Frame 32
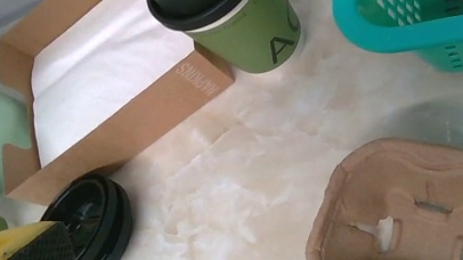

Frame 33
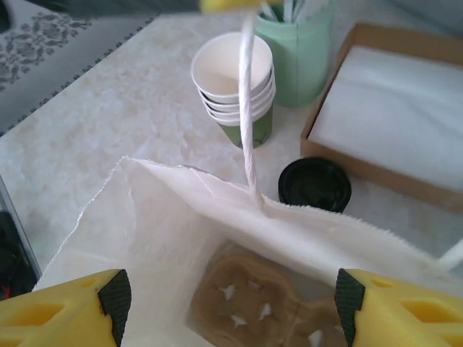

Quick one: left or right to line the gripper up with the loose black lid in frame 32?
Left

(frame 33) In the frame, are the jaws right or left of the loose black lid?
Left

